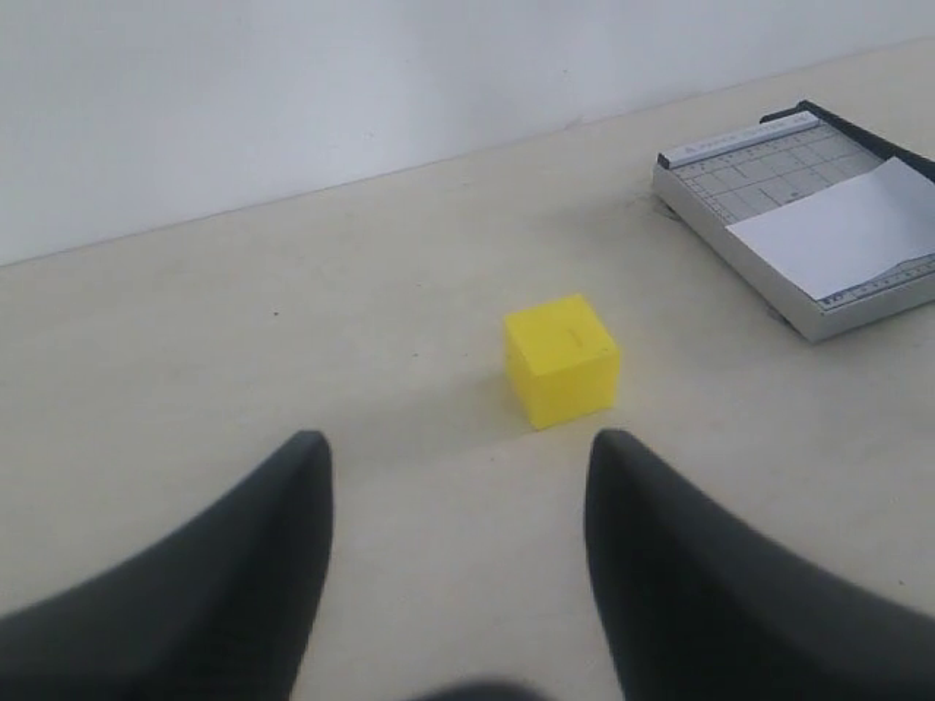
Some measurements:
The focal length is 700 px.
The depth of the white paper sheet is 56.5 cm.
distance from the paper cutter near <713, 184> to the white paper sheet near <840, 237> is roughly 11.2 cm
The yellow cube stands 6.0 cm high.
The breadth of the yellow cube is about 8.0 cm.
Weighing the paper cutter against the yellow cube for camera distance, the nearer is the yellow cube.
